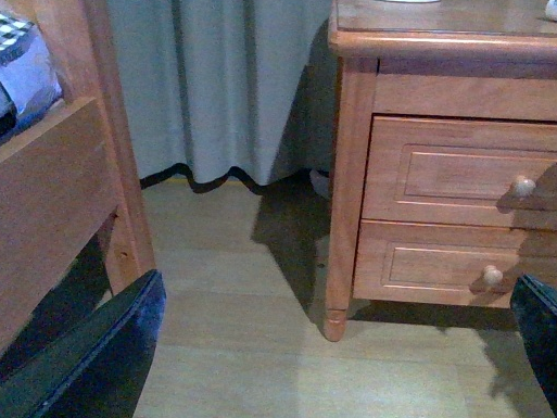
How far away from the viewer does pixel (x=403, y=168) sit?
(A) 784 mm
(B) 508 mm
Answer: (B)
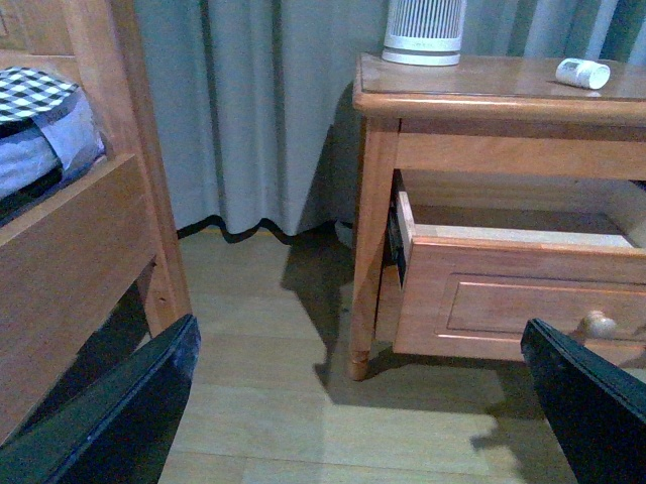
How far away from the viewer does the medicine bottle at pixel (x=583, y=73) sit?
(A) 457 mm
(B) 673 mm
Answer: (A)
